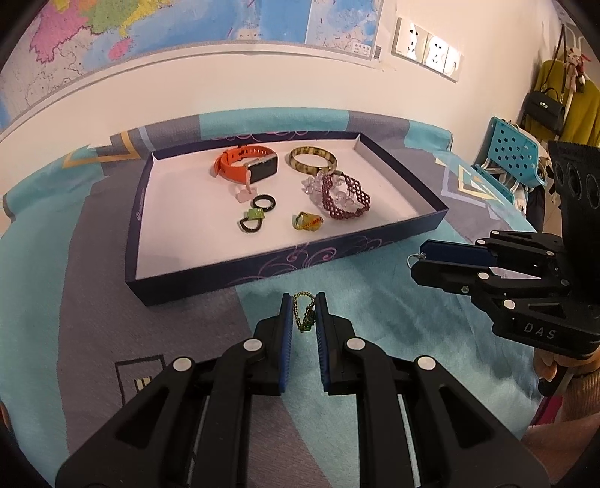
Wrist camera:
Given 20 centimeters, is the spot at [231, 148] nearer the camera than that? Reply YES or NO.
NO
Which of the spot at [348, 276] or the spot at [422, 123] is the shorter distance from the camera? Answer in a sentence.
The spot at [348, 276] is in front.
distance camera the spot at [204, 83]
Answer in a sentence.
It's about 25.1 centimeters away.
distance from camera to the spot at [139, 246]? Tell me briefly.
Somewhere near 16.3 centimeters.
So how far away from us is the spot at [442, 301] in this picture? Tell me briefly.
Depth: 16.9 centimeters.
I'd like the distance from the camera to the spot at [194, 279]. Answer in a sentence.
The camera is 13.4 centimeters from the spot at [194, 279].
